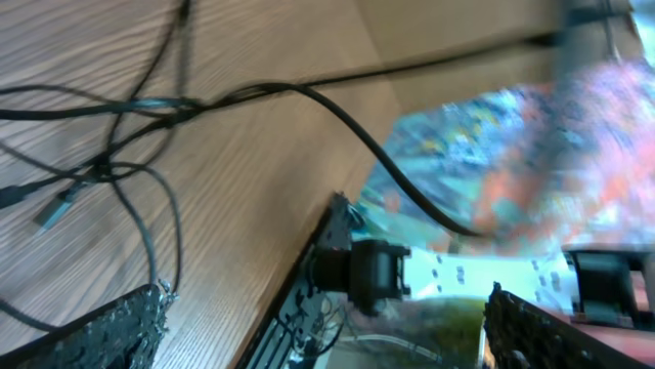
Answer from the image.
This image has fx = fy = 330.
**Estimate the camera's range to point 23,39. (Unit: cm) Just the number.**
28.0

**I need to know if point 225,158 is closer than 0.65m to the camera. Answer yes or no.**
Yes.

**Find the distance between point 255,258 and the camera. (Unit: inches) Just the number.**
17.7

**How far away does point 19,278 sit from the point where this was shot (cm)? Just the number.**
26.2

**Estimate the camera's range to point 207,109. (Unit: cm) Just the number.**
41.6

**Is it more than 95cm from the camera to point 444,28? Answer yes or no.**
No.

